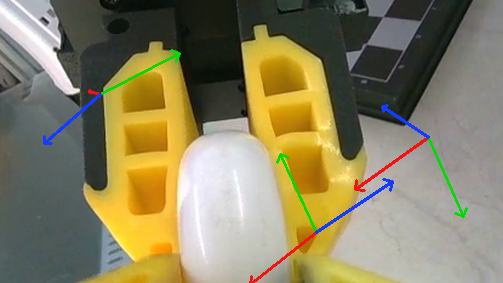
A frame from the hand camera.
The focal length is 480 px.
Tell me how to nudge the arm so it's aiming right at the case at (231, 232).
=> 0.1 cm left, 1.5 cm up.
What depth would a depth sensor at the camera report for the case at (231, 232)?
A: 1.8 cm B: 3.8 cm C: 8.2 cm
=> C
